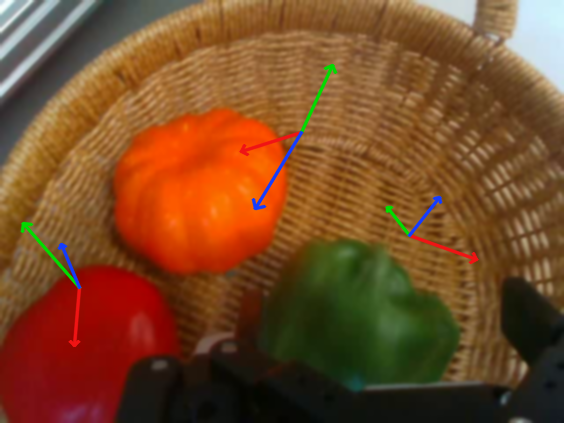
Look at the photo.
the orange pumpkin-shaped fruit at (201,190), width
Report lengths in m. approximately 0.074 metres
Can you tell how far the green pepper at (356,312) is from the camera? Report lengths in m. approximately 0.191 metres
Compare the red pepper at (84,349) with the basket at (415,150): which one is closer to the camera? the red pepper
